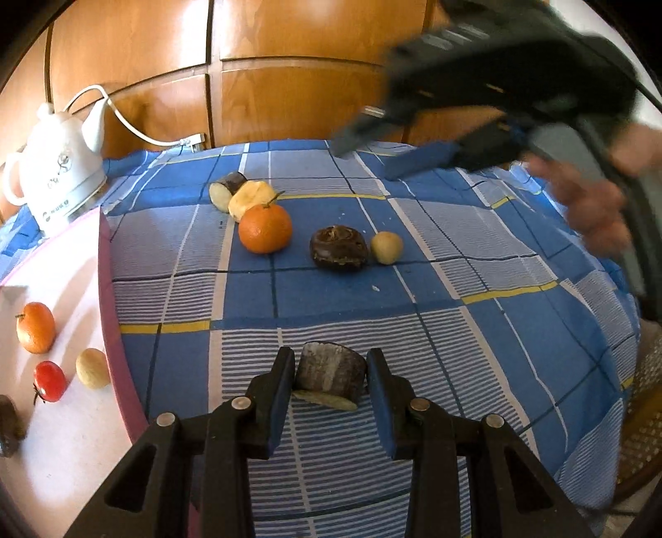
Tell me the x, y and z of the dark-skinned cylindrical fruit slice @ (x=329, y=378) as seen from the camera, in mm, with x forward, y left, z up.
101, 0, -37

